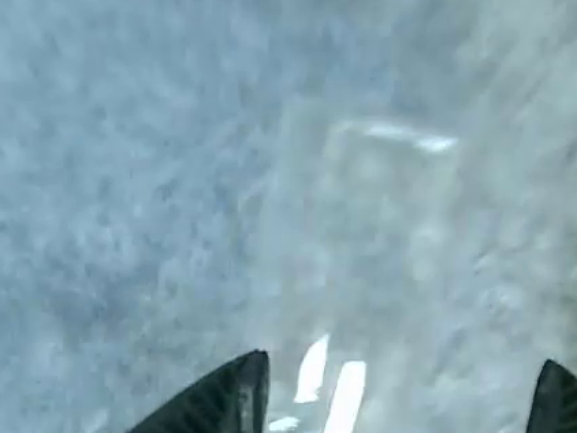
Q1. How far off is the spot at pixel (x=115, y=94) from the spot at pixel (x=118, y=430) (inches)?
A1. 3.5 inches

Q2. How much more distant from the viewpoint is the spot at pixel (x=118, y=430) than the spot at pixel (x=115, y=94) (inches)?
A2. 0.9 inches

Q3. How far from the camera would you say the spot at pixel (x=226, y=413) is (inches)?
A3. 4.1 inches

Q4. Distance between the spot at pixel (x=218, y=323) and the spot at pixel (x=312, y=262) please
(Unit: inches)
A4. 1.2 inches

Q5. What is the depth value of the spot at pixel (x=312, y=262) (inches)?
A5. 6.1 inches

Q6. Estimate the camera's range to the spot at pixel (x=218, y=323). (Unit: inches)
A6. 6.3 inches

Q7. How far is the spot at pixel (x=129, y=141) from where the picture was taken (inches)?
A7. 5.8 inches

